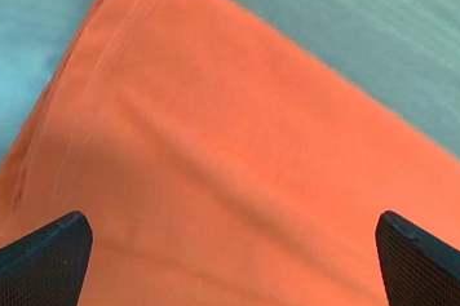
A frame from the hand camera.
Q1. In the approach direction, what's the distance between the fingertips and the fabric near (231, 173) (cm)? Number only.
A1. 6.2

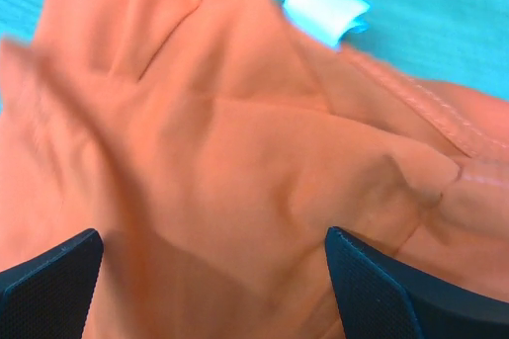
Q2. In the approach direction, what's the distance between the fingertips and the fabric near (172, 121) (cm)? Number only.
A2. 4.3

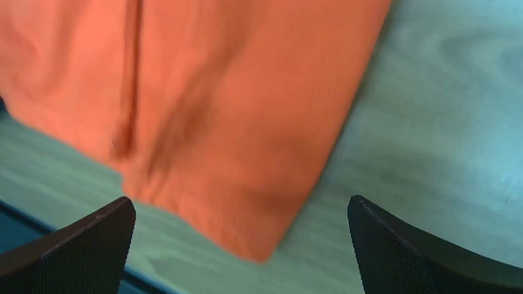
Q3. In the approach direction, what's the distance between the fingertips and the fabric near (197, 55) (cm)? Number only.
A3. 7.0

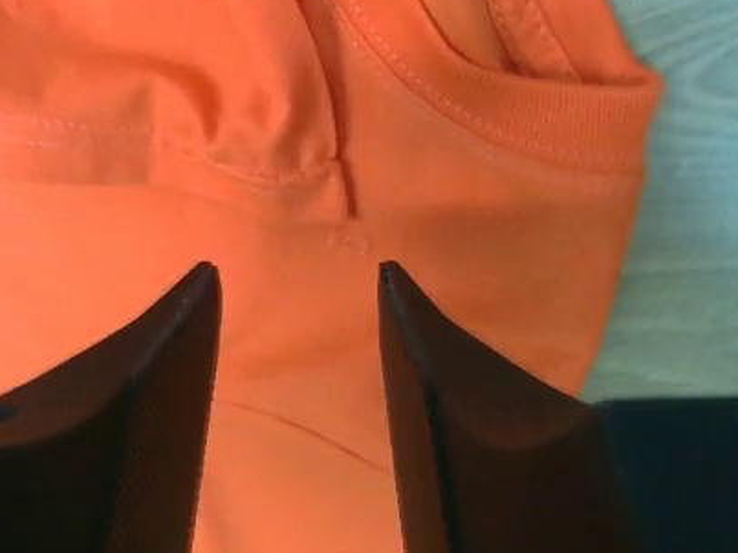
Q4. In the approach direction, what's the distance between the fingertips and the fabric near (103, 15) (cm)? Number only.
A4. 9.9

